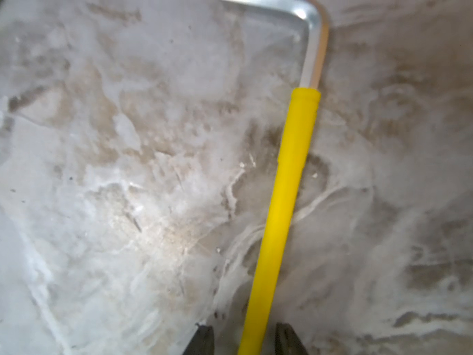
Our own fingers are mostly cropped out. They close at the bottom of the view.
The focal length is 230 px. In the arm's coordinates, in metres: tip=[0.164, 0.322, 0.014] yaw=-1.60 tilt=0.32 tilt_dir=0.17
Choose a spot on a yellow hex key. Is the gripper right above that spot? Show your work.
Yellow hex key: at (301, 115)
Going straight down, the gripper lands at: (246, 337)
Gap right in the picture ≈ 0.018 m
Gap up in the picture ≈ 0.080 m
Picture right, in the arm's axes = (cos(yaw), sin(yaw)) = (cos(-1.60), sin(-1.60)) = (-0.029, -1.000)
Picture up, in the arm's axes = (-sin(yaw), cos(yaw)) = (1.000, -0.029)
Move = gap right × picture right + gap up × picture up = 0.018 × (-0.029, -1.000) + 0.080 × (1.000, -0.029) = (0.079, -0.020) m
Target = tip + move = (0.164, 0.322) + (0.079, -0.020) = (0.243, 0.302) m
Distance to move = √(0.079² + (-0.020)²) = 0.081 m
Lined up (within 0.02 m)? 0.081 ≥ 0.02, so no
